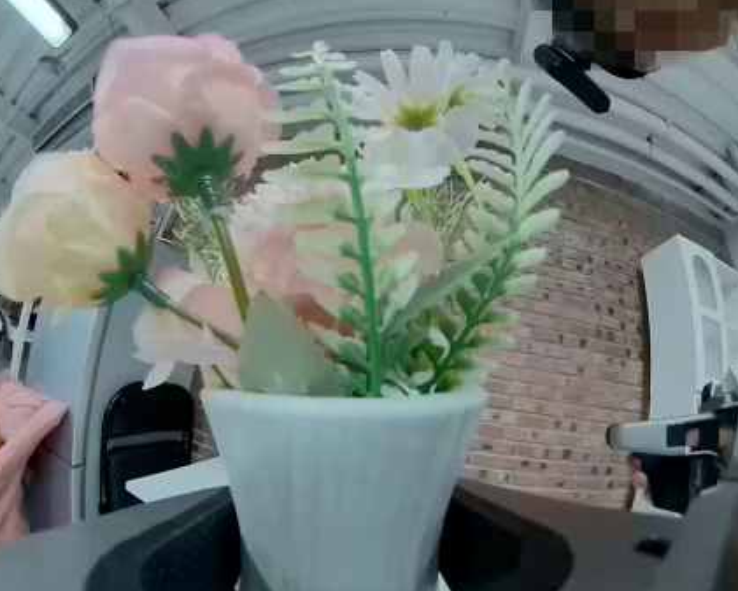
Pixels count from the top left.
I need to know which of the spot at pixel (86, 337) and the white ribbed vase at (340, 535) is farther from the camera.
the spot at pixel (86, 337)
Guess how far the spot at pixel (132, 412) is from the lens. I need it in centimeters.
~61.2 centimeters
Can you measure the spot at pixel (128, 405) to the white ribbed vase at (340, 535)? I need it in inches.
~39.2 inches
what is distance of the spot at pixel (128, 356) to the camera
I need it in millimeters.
~654 millimeters
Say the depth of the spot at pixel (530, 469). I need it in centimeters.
~84.1 centimeters
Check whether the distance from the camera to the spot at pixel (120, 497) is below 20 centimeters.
no
